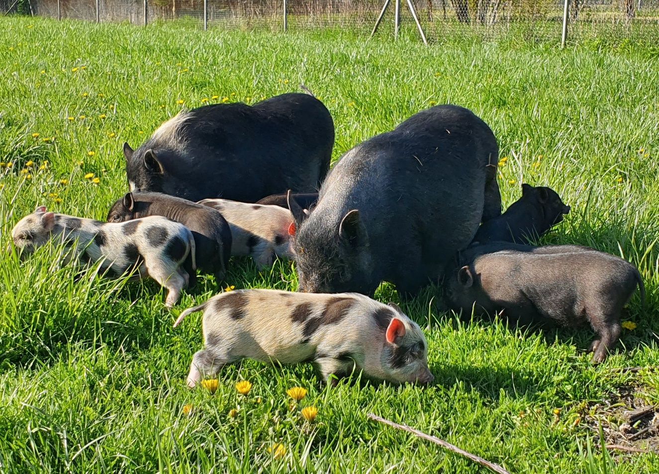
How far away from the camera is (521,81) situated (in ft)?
26.6

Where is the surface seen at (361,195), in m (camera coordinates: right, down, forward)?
(0.18, -0.23, 3.96)

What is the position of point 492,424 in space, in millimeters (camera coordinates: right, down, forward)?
(687, 788, 2975)

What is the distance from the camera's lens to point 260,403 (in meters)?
2.93

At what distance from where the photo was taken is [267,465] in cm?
245

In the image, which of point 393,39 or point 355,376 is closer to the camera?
point 355,376

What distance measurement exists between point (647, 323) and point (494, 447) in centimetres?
153

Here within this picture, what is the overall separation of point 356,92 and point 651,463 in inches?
219

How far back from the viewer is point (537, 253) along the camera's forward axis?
3936 mm

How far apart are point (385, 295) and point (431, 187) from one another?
0.71 meters

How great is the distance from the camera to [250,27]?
20.6 meters

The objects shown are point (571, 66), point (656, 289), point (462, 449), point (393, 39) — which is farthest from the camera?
point (393, 39)

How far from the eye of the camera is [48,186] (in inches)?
204

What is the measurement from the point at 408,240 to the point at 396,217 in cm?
15

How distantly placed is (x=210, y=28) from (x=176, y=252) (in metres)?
19.5

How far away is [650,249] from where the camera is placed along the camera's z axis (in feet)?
13.4

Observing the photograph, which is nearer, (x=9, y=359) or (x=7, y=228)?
(x=9, y=359)

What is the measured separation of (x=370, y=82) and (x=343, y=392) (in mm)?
5780

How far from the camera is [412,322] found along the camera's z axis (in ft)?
10.5

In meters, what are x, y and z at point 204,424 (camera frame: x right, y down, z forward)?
(-0.47, 0.71, 2.66)

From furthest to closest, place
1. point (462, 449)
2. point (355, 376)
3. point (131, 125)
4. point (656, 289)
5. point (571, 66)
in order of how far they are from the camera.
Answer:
point (571, 66) > point (131, 125) > point (656, 289) > point (355, 376) > point (462, 449)

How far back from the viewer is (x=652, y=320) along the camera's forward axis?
3799 millimetres

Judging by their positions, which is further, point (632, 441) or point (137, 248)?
point (137, 248)
